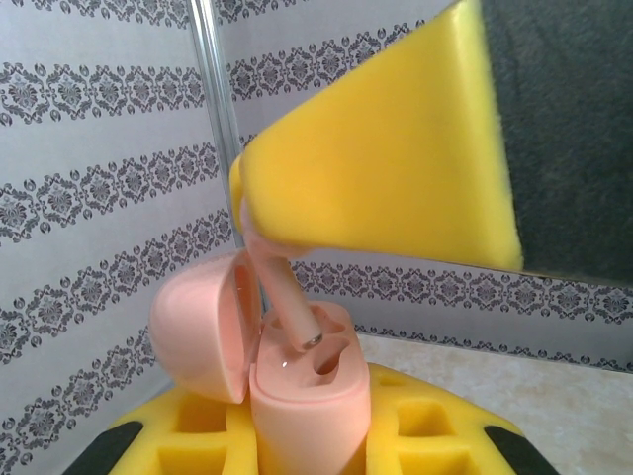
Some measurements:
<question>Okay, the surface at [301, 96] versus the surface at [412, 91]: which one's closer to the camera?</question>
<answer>It's the surface at [412, 91].</answer>
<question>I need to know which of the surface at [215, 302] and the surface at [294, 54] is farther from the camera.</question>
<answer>The surface at [294, 54], I'd say.</answer>
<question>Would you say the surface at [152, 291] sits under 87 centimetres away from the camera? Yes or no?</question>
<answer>yes</answer>
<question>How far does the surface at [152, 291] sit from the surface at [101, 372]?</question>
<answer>approx 14.3 centimetres</answer>
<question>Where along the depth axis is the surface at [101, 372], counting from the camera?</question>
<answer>57.2 centimetres.</answer>
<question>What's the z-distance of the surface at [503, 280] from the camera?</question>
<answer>Looks like 63.8 centimetres.</answer>
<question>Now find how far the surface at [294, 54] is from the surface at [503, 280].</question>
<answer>51.9 centimetres</answer>
